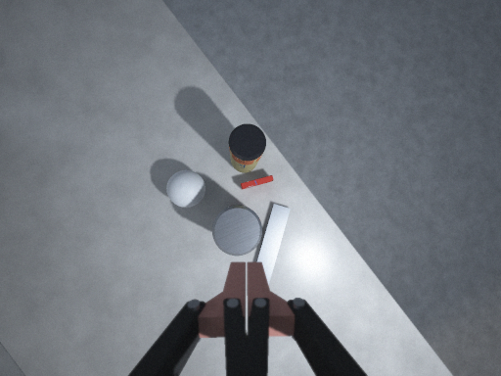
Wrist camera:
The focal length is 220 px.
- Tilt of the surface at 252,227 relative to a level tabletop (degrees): 0°
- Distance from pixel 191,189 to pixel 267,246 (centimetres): 17.9 centimeters
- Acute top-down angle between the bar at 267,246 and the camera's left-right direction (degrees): 73°
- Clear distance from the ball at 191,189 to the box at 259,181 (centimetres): 6.5 centimeters
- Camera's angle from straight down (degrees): 5°
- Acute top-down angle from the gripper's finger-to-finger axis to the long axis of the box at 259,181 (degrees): 15°
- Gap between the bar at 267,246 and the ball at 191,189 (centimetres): 13.2 centimeters
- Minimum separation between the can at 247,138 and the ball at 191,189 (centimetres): 6.1 centimeters
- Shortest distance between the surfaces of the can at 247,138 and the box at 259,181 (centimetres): 1.9 centimeters
